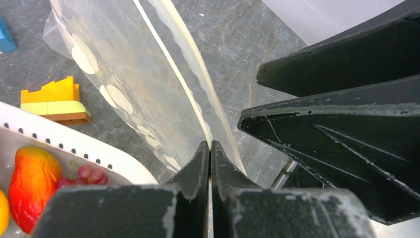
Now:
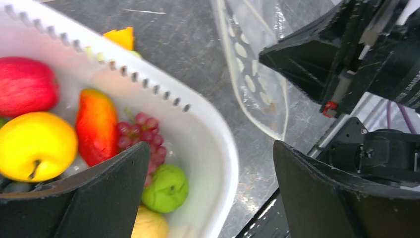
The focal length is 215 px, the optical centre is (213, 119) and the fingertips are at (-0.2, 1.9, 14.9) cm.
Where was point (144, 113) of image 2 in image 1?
[88, 165]
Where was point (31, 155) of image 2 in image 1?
out of view
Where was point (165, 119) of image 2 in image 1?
[104, 171]
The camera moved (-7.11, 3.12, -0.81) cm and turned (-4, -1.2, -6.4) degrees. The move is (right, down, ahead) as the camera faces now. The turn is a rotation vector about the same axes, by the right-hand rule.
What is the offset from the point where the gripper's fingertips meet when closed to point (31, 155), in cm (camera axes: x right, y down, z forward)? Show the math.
Match in image 1: out of view, so can't triangulate
Estimated depth: about 22.6 cm
Right of the camera: about -19.4 cm
Down from the camera: about 3.8 cm
From the fingertips = (right, down, depth) - fingertips = (-19.4, 3.8, 22.6) - (-0.2, 1.9, 14.9) = (-19.2, 1.9, 7.7) cm
Would closing now pinch that exact spot? no
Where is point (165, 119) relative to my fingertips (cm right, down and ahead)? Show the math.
Match in image 1: (104, 171)
Lens distortion: small
Without the rotation = (104, 171) rotated by (4, 1.2, 6.4) degrees = (107, 143)
Disparity in x = 107 - 165 = -58 px
Pixels from centre = 107 - 213 = -106 px
Depth = (focal length * move right - pixels from centre * move ahead) / disparity = (215 * (-7.11) - (-106) * (-0.81)) / (-58) = (-1528.65 - 85.86) / (-58) = -1614.51 / (-58) = 27.8 cm
Right of the camera = (x - centre x) * depth / focal length = (165 - 213) * 27.8 / 215 = -6.2 cm
Down from the camera = (y - centre y) * depth / focal length = (119 - 119) * 27.8 / 215 = 0.0 cm
From the fingertips = (right, down, depth) - fingertips = (-6.2, 0.0, 27.8) - (-0.2, 1.9, 14.9) = (-6.0, -1.9, 12.9) cm
Would closing now pinch that exact spot? no
